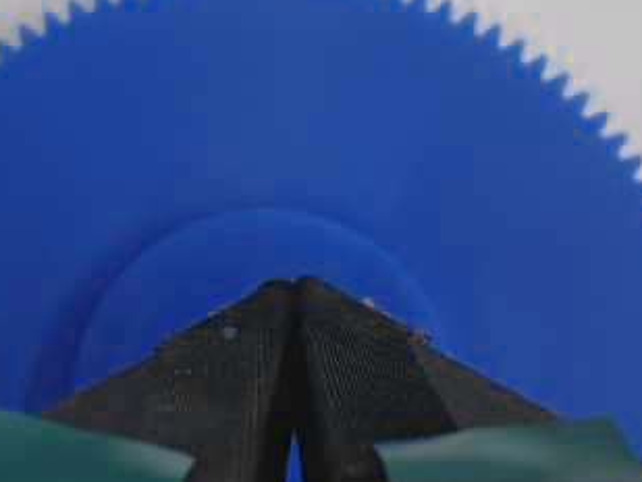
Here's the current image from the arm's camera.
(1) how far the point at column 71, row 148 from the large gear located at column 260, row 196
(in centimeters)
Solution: Going straight from the point at column 71, row 148 to the large gear located at column 260, row 196 covers 3.3 cm.
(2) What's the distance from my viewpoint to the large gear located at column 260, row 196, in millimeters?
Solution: Along the camera's viewing axis, the large gear located at column 260, row 196 is 224 mm out.
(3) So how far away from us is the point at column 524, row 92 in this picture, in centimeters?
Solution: From where the picture was taken, the point at column 524, row 92 is about 22.9 cm away.
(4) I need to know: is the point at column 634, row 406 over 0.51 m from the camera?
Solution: no
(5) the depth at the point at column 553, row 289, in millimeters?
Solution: The range from the camera to the point at column 553, row 289 is 221 mm.
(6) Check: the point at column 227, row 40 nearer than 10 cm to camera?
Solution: no
